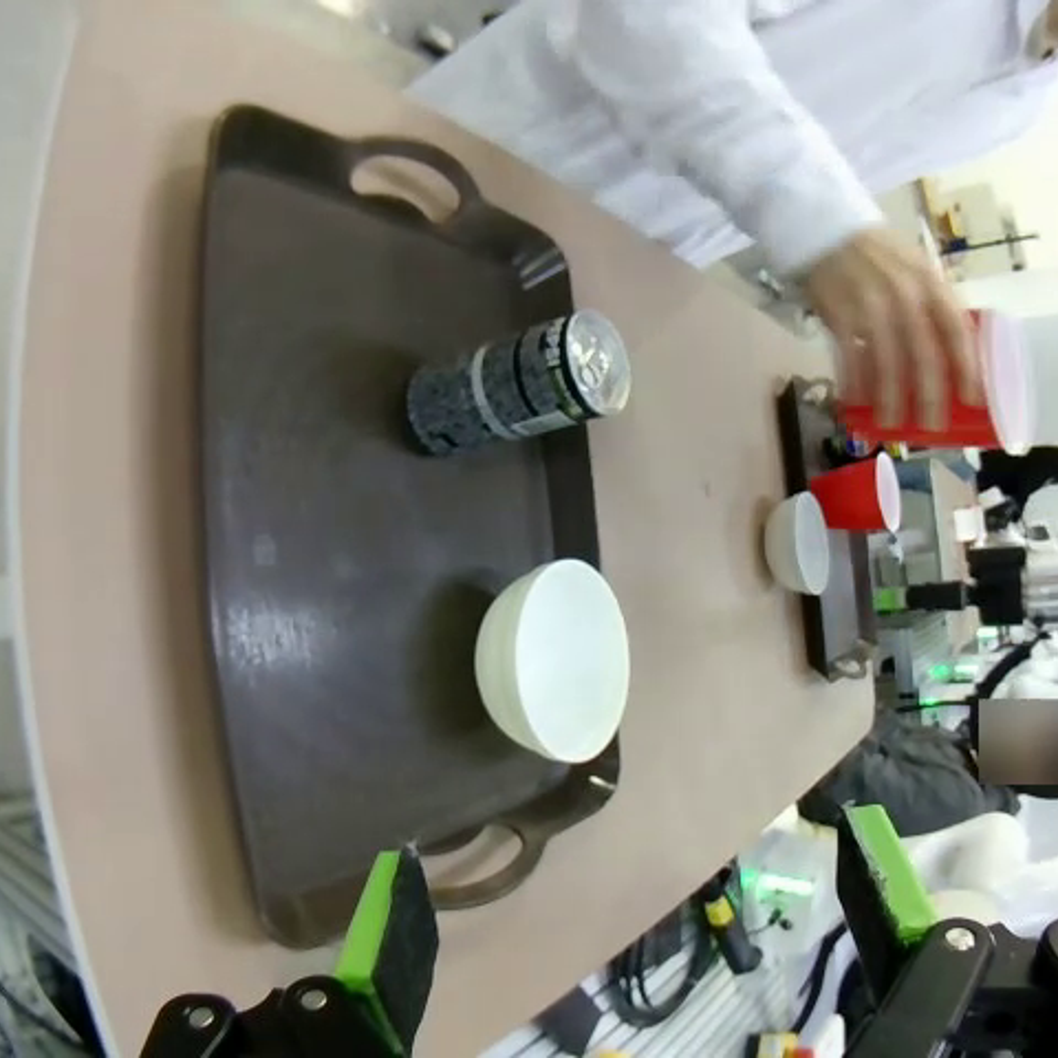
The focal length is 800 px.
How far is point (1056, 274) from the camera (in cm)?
350.4
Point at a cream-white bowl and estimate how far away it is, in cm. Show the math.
Position in the image: (552, 640)
Edge pixels: (552, 563), (552, 757)
Size in pixels = 757 - 563 = 194 px
Real size: about 10.3 cm
Distance = focal length * real size / size in pixels = 800 * 10.3 / 194 = 42.5 cm
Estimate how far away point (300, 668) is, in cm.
34.3
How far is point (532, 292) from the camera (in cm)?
53.3
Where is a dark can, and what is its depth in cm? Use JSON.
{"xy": [552, 375], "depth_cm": 35.5}
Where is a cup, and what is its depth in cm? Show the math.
Position in the image: (856, 497)
Edge pixels: (848, 466), (871, 533)
Size in pixels = sqrt((871 - 848)^2 + (533 - 466)^2) = 71 px
Real size: about 9.1 cm
Distance = focal length * real size / size in pixels = 800 * 9.1 / 71 = 102.5 cm
